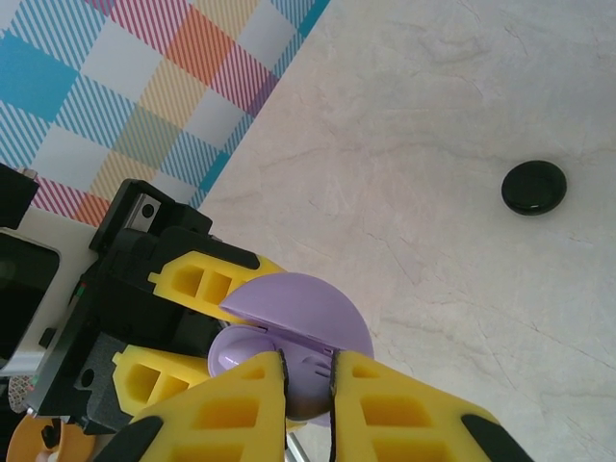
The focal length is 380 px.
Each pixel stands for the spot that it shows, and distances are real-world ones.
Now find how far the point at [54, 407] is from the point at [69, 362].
about 1.5 centimeters

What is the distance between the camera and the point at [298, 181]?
about 54.4 centimeters

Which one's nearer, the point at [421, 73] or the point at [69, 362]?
the point at [69, 362]

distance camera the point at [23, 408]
about 77.8 centimeters

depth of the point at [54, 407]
about 12.9 centimeters

